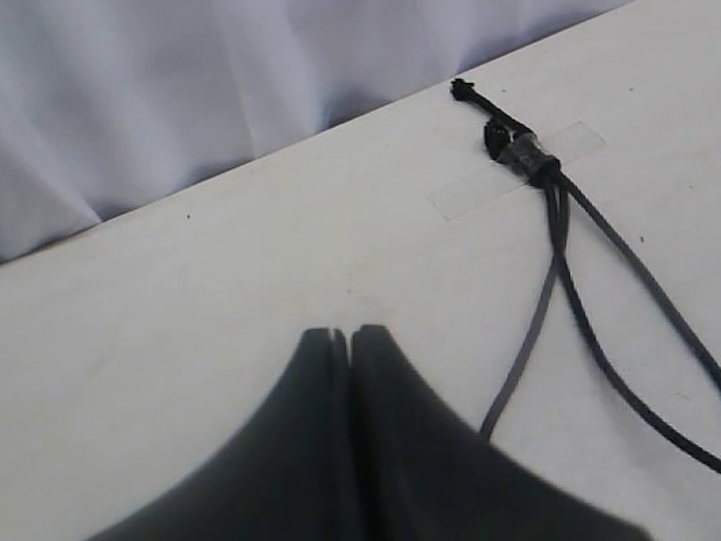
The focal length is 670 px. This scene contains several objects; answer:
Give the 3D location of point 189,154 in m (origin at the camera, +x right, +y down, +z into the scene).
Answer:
(-0.133, -0.090, 0.511)

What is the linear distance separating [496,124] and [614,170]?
93mm

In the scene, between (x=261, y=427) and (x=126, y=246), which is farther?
(x=126, y=246)

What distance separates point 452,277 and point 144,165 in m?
0.24

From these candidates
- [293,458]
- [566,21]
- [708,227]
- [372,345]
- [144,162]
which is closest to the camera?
[293,458]

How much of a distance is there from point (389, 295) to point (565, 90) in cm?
24.4

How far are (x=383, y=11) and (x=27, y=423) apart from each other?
37.6 cm

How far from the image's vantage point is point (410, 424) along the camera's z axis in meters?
0.08

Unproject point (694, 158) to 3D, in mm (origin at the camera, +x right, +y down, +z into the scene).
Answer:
(245, -83, 497)

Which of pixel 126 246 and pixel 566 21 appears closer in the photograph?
pixel 126 246

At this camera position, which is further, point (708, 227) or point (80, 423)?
point (708, 227)

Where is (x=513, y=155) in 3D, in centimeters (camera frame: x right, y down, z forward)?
(11.6, -8.7, 50.3)

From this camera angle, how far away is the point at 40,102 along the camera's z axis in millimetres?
424

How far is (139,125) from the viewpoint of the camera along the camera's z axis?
47.1 centimetres

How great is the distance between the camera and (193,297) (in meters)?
0.47

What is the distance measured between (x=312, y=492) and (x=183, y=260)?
1.446 ft

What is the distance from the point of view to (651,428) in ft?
1.27

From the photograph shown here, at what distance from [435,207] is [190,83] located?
0.648 ft

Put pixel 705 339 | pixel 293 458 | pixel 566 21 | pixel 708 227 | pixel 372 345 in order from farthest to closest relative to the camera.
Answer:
pixel 566 21
pixel 708 227
pixel 705 339
pixel 372 345
pixel 293 458

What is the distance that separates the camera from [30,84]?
41.3cm

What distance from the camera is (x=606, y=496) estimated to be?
0.37m

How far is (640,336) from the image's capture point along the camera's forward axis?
42.0 centimetres

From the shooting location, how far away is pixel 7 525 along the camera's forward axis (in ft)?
1.28
